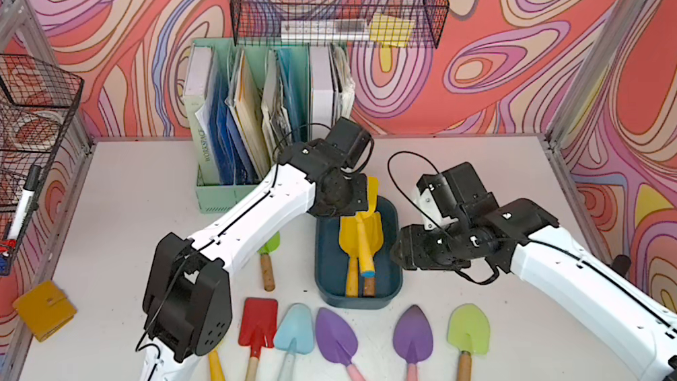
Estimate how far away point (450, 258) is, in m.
0.693
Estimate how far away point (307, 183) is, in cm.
64.0
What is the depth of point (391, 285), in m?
0.966
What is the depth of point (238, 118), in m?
0.965
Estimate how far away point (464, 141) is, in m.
1.244
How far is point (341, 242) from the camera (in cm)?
101.4
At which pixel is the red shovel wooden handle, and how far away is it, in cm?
(258, 320), 92.0 cm
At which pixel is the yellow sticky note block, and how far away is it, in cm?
(47, 309), 94.1 cm
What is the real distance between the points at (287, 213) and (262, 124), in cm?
37.3
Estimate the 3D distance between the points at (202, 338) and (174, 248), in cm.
10.5
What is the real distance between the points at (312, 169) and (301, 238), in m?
0.415
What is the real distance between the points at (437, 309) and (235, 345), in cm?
38.5
